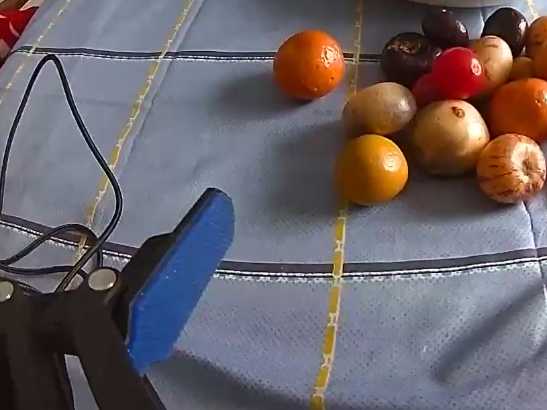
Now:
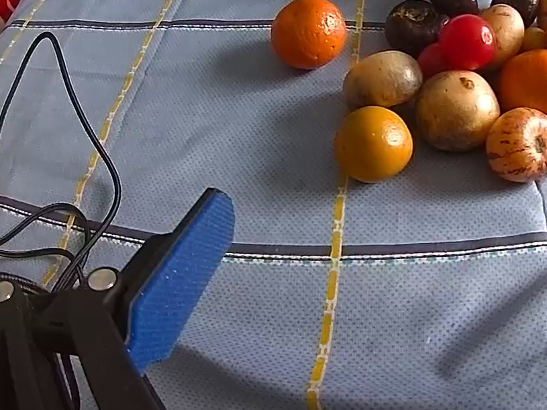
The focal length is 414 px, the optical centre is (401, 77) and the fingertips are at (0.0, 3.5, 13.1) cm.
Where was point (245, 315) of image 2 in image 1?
[253, 328]
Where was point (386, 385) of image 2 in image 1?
[385, 390]
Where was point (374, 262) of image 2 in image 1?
[373, 278]
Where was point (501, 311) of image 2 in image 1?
[491, 321]
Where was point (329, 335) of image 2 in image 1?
[332, 346]
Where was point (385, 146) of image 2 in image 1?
[383, 172]
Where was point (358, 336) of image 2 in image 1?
[358, 346]
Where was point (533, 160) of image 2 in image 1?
[521, 182]
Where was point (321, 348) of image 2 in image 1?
[324, 358]
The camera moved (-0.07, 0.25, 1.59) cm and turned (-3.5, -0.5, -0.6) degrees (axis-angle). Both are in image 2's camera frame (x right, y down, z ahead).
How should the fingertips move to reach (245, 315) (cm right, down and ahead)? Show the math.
Same point in image 1: (253, 328)
Lens distortion: too large to triangulate
Estimated depth: about 14.8 cm
Right of the camera: about -6.7 cm
Down from the camera: about 10.3 cm
From the fingertips = (right, down, depth) - fingertips = (-6.7, 10.3, 14.8) - (0.0, 3.5, 13.1) = (-6.7, 6.8, 1.7) cm
If I closed now, would that point be between the fingertips? no
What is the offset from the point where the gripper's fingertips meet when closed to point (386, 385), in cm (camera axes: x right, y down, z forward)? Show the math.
Same point in image 1: (385, 390)
Lens distortion: too large to triangulate
Estimated depth: about 12.7 cm
Right of the camera: about -0.6 cm
Down from the camera: about 11.9 cm
From the fingertips = (right, down, depth) - fingertips = (-0.6, 11.9, 12.7) - (0.0, 3.5, 13.1) = (-0.6, 8.4, -0.4) cm
If I closed now, would that point be between the fingertips? no
